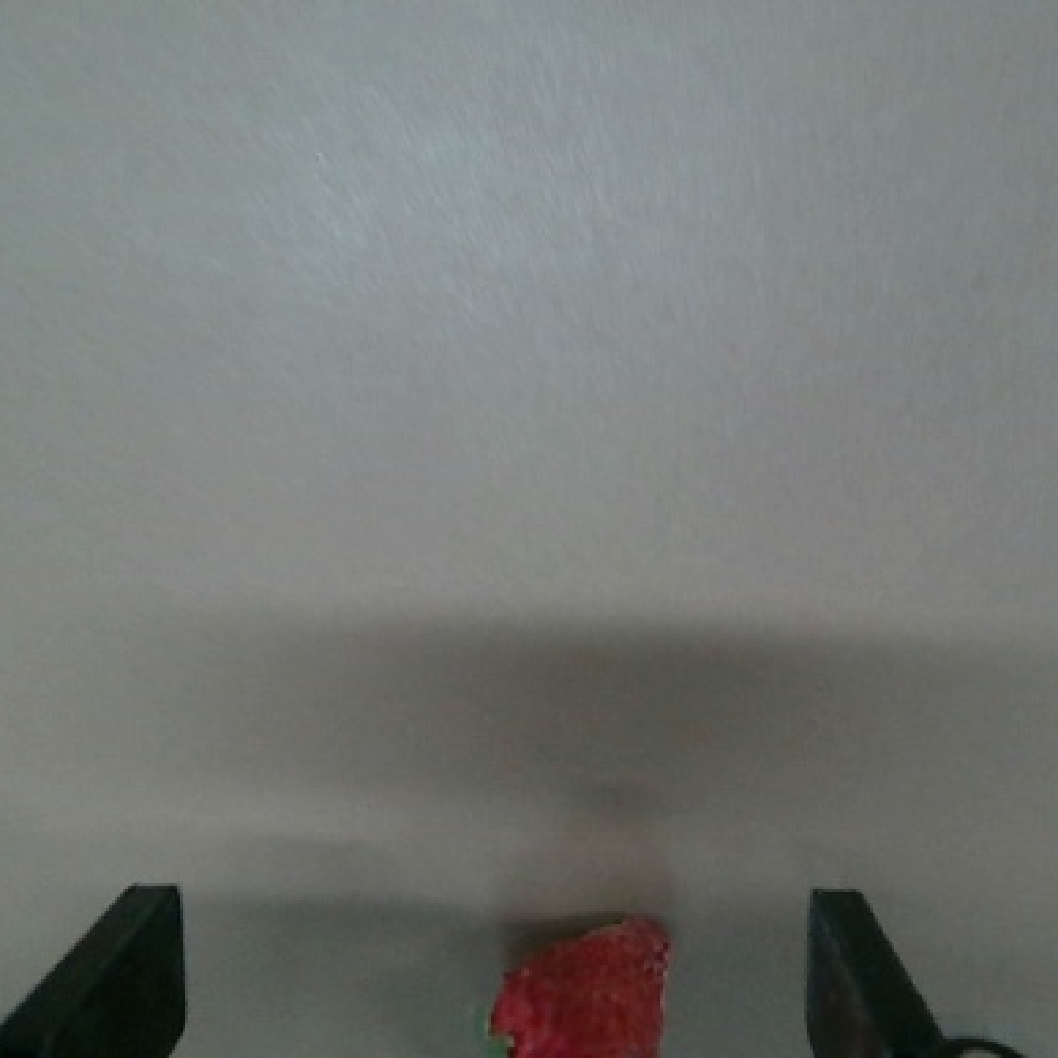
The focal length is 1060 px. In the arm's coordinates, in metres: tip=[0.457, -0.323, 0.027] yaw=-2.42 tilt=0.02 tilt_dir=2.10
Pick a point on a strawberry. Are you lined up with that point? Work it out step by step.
Strawberry: pixel (584, 1018)
Going straight down, the gripper lands at: (509, 831)
Gap right in the image ≈ 0.013 m
Gap up in the image ≈ -0.021 m
Image right, in the arm's axes = (cos(yaw), sin(yaw)) = (cos(-2.42), sin(-2.42)) = (-0.751, -0.661)
Image up, in the arm's axes = (-sin(yaw), cos(yaw)) = (0.661, -0.751)
Move = gap right × image right + gap up × image up = 0.013 × (-0.751, -0.661) + (-0.021) × (0.661, -0.751) = (-0.024, 0.007) m
New position = tip + move = (0.457, -0.323) + (-0.024, 0.007) = (0.433, -0.316) m
Distance to move = √((-0.024)² + 0.007²) = 0.025 m
Lined up (within 0.02 m)? 0.025 ≥ 0.02, so no
